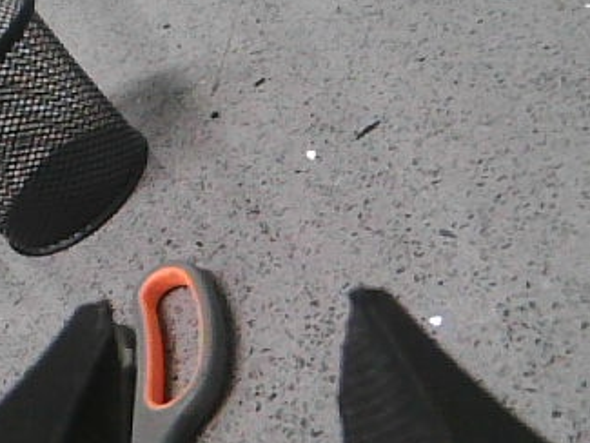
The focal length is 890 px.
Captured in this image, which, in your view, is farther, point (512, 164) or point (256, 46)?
point (256, 46)

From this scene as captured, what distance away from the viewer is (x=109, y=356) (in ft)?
0.360

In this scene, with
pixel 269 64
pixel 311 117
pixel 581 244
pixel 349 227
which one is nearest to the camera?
pixel 581 244

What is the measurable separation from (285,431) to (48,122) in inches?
7.16

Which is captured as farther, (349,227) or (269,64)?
(269,64)

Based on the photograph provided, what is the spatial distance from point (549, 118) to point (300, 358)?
0.118 meters

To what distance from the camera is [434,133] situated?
33.6 cm

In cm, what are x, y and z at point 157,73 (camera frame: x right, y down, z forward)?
(-7.5, -8.0, 47.4)

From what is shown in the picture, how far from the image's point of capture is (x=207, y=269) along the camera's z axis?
13.73 inches

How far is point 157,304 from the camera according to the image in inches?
13.62

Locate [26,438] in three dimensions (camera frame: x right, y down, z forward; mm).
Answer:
(-24, 19, 81)

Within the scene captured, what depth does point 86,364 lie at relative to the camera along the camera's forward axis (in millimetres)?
98

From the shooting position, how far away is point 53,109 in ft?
1.261

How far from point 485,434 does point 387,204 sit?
24.4cm

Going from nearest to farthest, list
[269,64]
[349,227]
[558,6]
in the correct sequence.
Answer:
[349,227], [558,6], [269,64]

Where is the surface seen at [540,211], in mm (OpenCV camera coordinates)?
(77, -4, 289)

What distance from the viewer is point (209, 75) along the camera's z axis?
0.445 m

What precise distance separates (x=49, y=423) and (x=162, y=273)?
0.262 metres

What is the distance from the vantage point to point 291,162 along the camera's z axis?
366 mm

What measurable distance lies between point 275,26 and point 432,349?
0.367 m

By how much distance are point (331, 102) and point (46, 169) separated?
13.1 centimetres

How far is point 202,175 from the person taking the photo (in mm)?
391

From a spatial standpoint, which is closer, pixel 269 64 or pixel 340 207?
pixel 340 207
